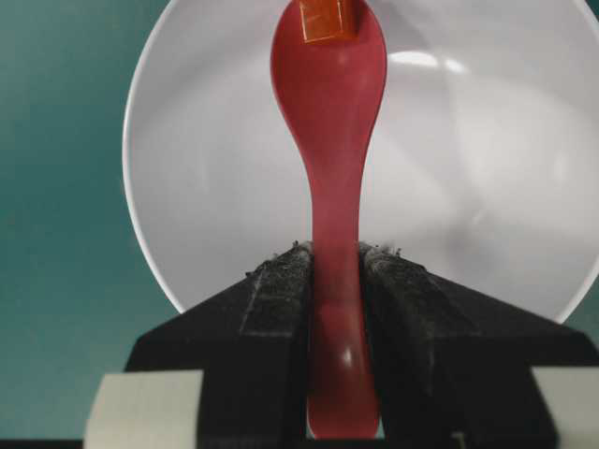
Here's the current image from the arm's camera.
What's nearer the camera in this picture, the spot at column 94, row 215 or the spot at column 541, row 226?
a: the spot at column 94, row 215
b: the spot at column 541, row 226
b: the spot at column 541, row 226
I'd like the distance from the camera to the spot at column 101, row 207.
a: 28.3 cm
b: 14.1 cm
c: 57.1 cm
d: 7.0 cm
a: 28.3 cm
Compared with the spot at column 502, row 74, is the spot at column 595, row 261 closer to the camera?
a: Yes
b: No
a: Yes
